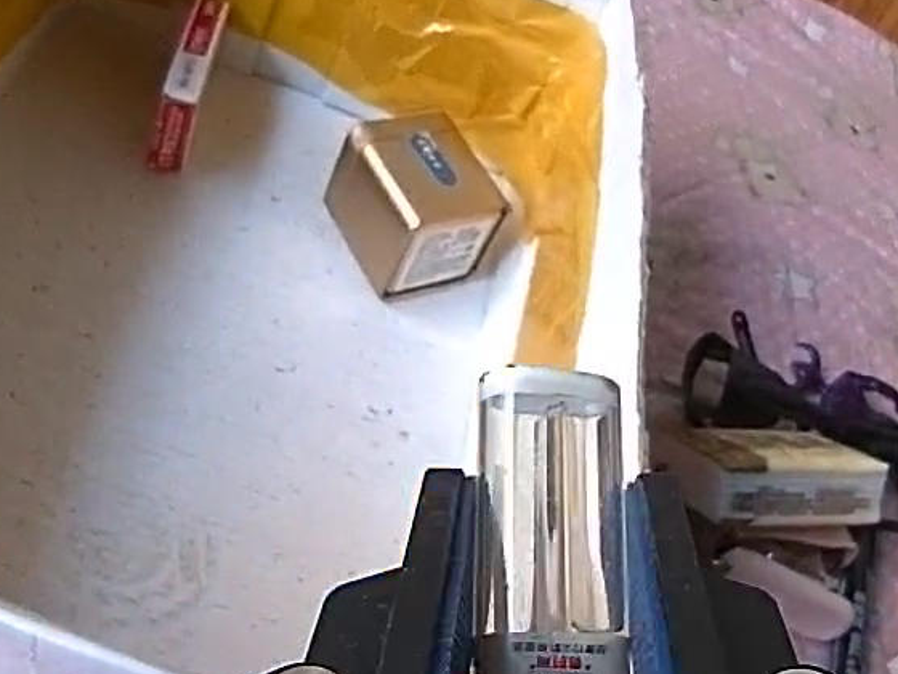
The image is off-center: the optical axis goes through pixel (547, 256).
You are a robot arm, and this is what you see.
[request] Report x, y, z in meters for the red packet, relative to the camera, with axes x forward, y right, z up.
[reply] 0.343, -0.129, 0.050
